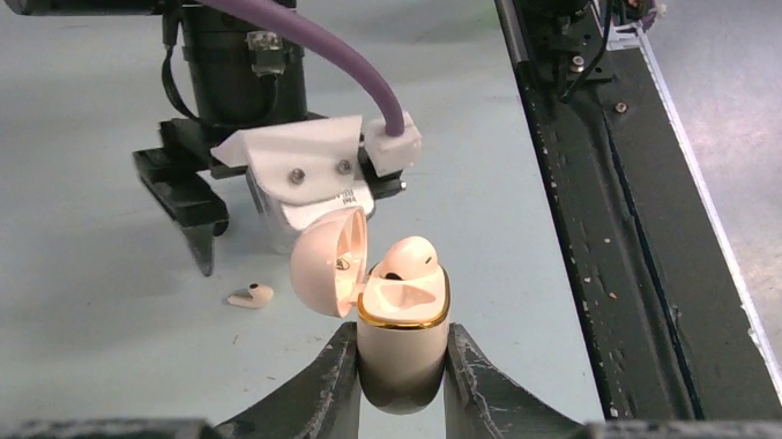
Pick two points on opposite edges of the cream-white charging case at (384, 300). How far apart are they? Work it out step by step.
Physical span ≈ 5.1 cm
Edge pixels: (326, 214), (439, 381)
Span in pixels = sqrt((439 - 326)^2 + (381 - 214)^2) = 202 px
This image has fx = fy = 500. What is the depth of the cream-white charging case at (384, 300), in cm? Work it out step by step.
Depth = focal length * physical span / span in pixels = 500 * 5.1 / 202 = 12.6 cm
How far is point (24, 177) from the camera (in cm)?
38.0
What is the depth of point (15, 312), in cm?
33.9
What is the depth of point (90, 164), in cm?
38.7
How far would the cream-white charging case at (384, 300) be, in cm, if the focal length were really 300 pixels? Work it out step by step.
Depth = focal length * physical span / span in pixels = 300 * 5.1 / 202 = 7.6 cm
